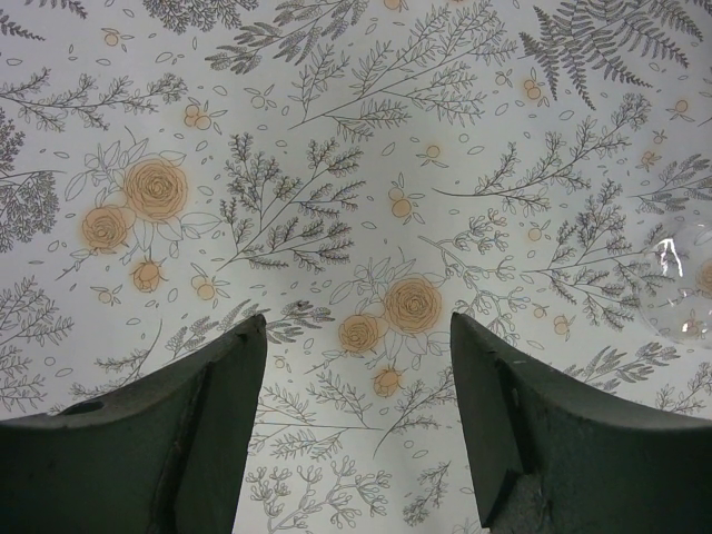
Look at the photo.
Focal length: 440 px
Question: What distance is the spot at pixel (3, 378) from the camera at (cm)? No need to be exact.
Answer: 28

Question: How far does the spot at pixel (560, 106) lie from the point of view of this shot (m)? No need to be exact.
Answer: 0.29

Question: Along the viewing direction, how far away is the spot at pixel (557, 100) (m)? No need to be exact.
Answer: 0.29

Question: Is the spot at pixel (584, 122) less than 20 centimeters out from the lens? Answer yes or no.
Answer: No.

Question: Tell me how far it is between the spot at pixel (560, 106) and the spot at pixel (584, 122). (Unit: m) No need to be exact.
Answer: 0.02

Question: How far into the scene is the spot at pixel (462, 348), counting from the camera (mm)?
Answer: 131

